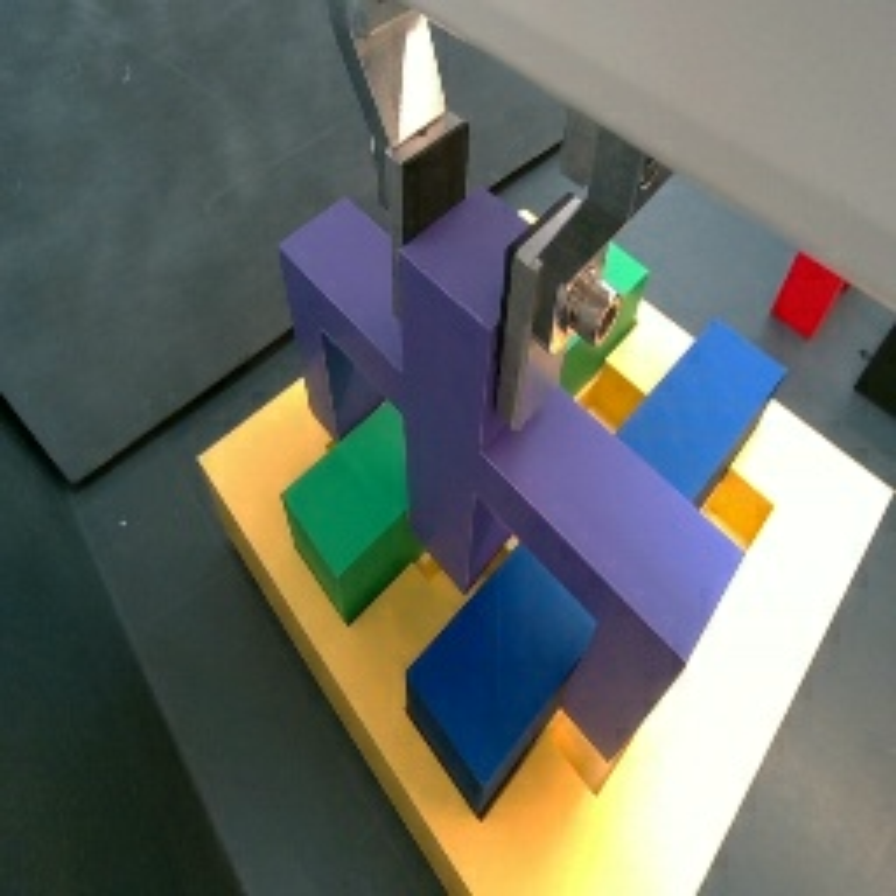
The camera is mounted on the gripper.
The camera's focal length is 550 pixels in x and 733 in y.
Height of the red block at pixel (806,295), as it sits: 3 cm
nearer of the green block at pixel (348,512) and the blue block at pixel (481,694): The blue block
